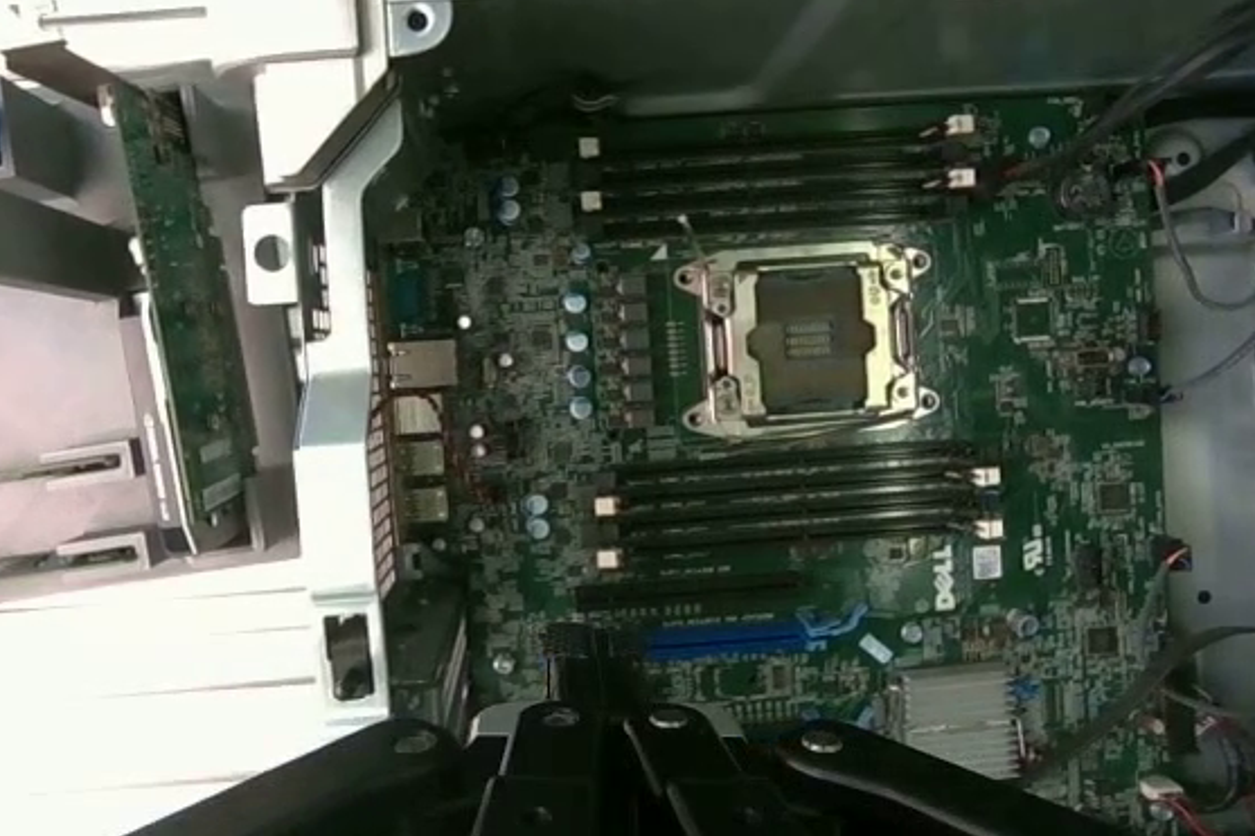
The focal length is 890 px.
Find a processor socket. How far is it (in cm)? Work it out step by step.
Location: (810, 334)
Opposite edges: (703, 346), (912, 333)
Size in pixels = sqrt((912 - 703)^2 + (346 - 333)^2) = 209 px
True size: about 8.3 cm
Distance = focal length * true size / size in pixels = 890 * 8.3 / 209 = 35.3 cm
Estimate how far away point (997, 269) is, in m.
0.353
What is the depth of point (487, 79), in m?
0.285
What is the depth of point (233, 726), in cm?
37.2
